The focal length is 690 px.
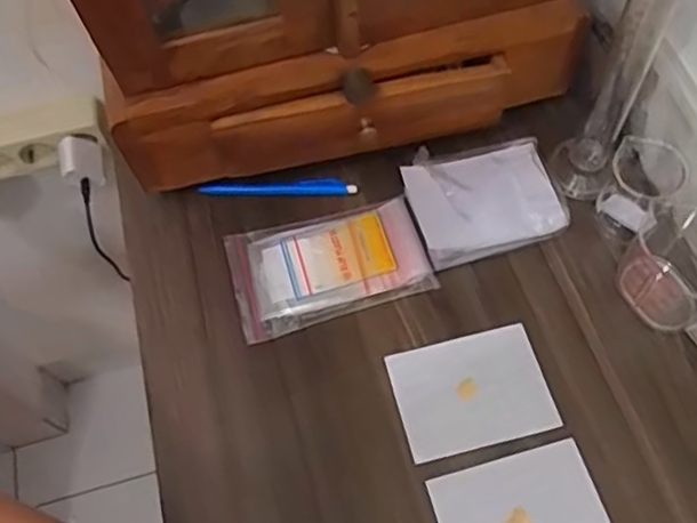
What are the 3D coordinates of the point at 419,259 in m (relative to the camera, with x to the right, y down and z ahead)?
(0.057, -0.001, 0.553)

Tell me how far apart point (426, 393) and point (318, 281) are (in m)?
0.123

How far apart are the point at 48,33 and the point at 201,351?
0.292 metres

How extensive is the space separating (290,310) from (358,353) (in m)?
0.064

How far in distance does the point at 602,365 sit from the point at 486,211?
0.481ft

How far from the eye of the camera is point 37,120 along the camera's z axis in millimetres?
714

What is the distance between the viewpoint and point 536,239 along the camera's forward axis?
0.555 meters

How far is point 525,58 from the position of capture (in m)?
0.554

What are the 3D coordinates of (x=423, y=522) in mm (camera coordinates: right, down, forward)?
(52, 181, 476)

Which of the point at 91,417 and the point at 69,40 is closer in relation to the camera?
the point at 69,40

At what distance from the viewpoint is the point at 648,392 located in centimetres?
51.1

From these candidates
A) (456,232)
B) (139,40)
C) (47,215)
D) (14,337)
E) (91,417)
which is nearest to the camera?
(139,40)

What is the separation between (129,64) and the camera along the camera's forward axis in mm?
496

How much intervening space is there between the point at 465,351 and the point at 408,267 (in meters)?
0.080

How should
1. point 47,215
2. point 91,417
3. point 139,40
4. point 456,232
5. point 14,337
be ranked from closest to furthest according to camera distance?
point 139,40 → point 456,232 → point 47,215 → point 14,337 → point 91,417

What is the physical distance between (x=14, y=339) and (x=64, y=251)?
280mm

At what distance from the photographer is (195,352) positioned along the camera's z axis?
0.538 metres

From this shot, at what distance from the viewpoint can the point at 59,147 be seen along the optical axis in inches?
28.78

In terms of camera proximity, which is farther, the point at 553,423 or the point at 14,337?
the point at 14,337

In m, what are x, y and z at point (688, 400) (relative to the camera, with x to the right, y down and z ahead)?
(0.250, 0.102, 0.506)

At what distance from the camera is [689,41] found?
47.5cm

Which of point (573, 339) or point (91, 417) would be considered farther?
point (91, 417)

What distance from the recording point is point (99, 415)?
1338 millimetres
